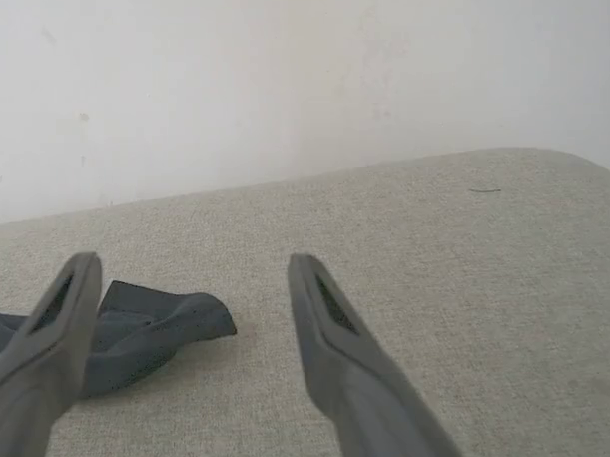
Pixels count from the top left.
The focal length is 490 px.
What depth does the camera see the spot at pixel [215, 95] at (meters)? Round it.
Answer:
Somewhere near 0.49 meters.
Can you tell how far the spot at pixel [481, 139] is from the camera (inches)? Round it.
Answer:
The depth is 22 inches.
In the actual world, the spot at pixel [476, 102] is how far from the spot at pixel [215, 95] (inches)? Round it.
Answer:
Somewhere around 10 inches.
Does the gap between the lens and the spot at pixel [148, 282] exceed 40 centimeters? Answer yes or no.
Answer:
no
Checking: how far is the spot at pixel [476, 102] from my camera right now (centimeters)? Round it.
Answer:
It's roughly 53 centimeters from the lens.
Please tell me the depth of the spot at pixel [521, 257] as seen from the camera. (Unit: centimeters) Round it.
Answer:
Roughly 32 centimeters from the viewpoint.
